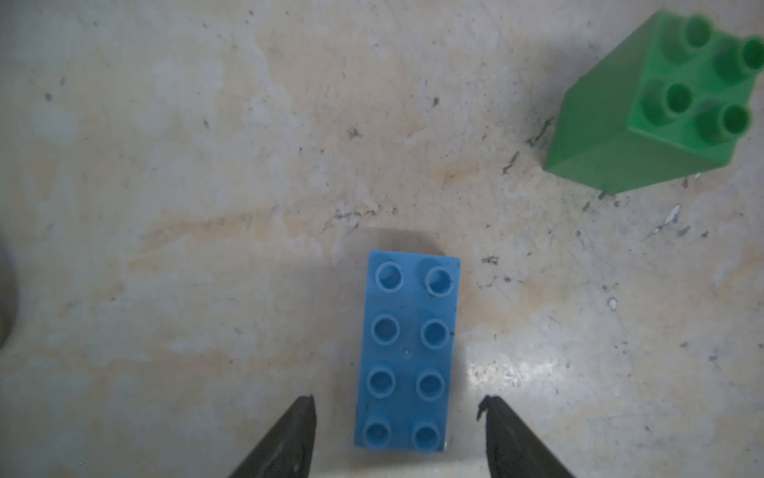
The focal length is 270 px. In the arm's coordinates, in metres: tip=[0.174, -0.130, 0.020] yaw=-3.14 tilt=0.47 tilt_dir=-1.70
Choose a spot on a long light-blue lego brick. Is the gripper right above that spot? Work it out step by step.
Long light-blue lego brick: pixel (412, 283)
Where the gripper would land: (391, 404)
Offset right in the picture ≈ 0.006 m
Offset up in the picture ≈ 0.041 m
Picture right, in the arm's axes = (cos(yaw), sin(yaw)) = (cos(-3.14), sin(-3.14)) = (-1.000, -0.002)
Picture up, in the arm's axes = (-sin(yaw), cos(yaw)) = (0.002, -1.000)
Move = offset right · picture right + offset up · picture up = 0.006 · (-1.000, -0.002) + 0.041 · (0.002, -1.000) = (-0.006, -0.041) m
Target = tip + move = (0.174, -0.130) + (-0.006, -0.041) = (0.168, -0.171) m
Distance to move = √((-0.006)² + (-0.041)²) = 0.041 m
Lined up (within 0.02 m)? 0.041 ≥ 0.02, so no
